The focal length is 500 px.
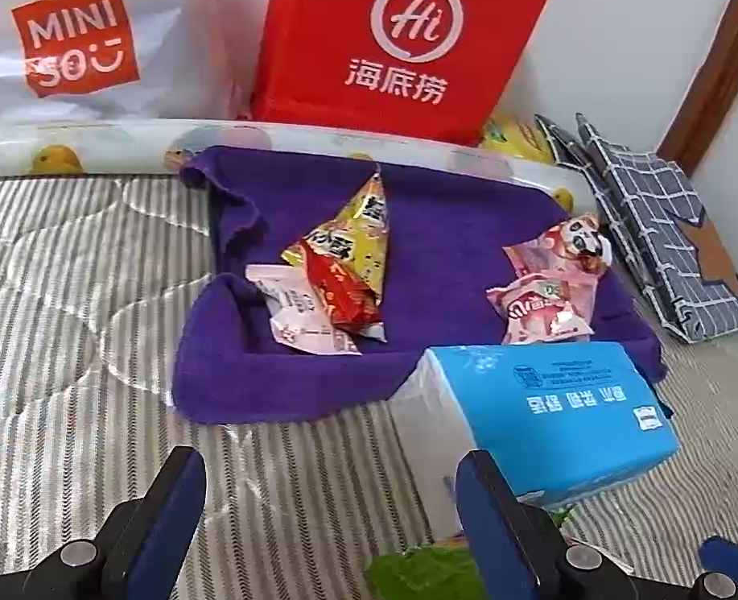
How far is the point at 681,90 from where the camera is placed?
2.164 feet

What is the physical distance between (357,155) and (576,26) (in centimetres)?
40.8

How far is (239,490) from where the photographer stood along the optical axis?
0.702 feet

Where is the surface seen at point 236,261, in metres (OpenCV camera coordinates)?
(-0.083, -0.025, 0.303)

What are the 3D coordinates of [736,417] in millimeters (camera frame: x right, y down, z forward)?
(380, 111, 393)

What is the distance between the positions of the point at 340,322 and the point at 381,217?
94 millimetres

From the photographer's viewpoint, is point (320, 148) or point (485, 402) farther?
point (320, 148)

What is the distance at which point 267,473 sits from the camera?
22.5cm

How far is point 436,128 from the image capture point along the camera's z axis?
47.0 cm

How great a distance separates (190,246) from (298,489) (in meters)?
0.185

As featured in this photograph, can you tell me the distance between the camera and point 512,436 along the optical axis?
212 millimetres

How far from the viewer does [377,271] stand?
322mm

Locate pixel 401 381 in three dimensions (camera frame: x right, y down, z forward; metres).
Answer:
(0.018, 0.044, 0.265)

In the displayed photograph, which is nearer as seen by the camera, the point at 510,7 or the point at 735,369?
the point at 510,7

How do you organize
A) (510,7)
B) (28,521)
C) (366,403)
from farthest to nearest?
1. (510,7)
2. (366,403)
3. (28,521)

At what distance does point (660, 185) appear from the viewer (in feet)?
1.999

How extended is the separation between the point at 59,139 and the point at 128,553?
0.345 m

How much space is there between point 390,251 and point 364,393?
146mm

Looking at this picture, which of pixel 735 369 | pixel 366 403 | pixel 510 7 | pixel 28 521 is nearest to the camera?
pixel 28 521

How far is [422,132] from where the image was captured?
470mm

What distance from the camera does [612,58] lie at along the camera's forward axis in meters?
0.595

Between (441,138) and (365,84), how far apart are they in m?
0.100

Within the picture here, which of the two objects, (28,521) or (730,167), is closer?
(28,521)
